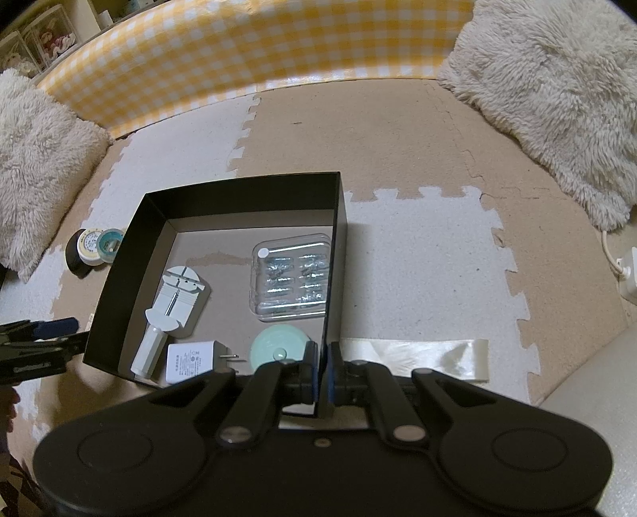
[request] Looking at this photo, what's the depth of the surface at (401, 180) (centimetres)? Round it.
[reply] 30
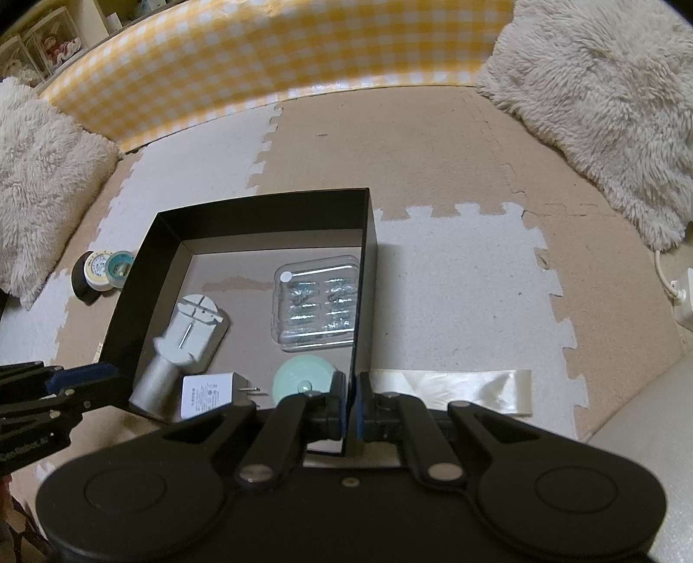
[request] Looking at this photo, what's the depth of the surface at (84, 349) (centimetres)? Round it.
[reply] 28
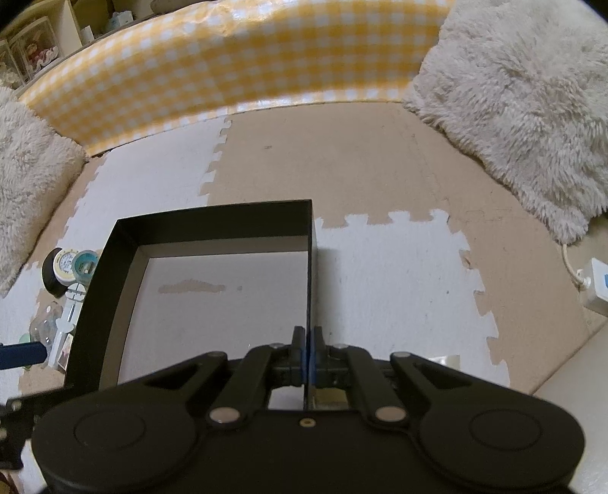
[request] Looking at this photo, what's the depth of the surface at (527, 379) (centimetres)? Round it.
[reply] 18
